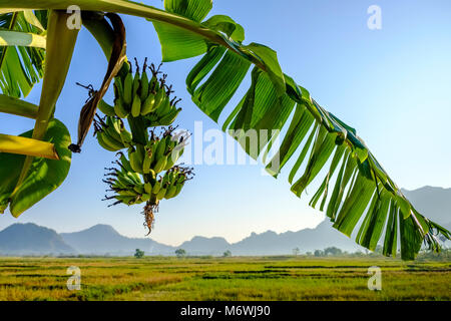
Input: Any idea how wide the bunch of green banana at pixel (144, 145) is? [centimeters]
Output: Just about 31.9 cm.
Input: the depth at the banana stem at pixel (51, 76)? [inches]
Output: Estimated at 49.6 in.
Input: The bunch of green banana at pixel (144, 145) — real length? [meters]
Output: It's 0.640 m long.
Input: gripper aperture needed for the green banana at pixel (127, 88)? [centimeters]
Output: I'd say 3.2 cm.
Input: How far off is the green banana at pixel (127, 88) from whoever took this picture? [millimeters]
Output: It's 1479 mm away.
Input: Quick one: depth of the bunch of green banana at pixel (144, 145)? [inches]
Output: I'd say 58.2 in.
